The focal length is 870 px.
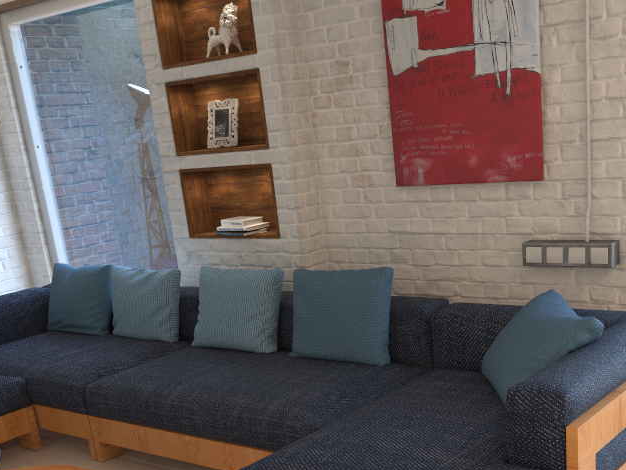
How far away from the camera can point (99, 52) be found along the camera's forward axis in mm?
5618

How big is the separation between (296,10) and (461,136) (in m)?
1.08

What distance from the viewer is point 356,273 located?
3828mm

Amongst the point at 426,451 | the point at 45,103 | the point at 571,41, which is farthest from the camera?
the point at 45,103

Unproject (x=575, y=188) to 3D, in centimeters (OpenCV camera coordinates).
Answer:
(109, -19, 368)

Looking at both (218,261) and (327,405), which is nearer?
(327,405)

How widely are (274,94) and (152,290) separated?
1185mm

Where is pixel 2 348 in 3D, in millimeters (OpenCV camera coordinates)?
(-1725, 632, 4905)

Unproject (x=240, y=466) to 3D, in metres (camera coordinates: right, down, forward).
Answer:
(-0.30, 0.93, 3.46)

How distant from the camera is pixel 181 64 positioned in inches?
189

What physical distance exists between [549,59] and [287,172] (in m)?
1.38

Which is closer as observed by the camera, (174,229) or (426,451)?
(426,451)

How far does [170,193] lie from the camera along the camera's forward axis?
16.5 feet

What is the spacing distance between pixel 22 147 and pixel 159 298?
2.10 meters

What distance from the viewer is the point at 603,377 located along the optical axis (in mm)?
2650

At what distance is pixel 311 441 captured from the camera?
115 inches

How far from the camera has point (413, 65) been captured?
4059mm

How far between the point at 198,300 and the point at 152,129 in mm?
1268

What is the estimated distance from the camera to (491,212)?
3.95 metres

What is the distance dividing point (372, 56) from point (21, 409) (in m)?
2.40

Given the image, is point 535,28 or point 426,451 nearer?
point 426,451

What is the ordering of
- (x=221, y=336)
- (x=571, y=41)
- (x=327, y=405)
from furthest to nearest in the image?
(x=221, y=336), (x=571, y=41), (x=327, y=405)

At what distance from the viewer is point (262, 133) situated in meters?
4.75
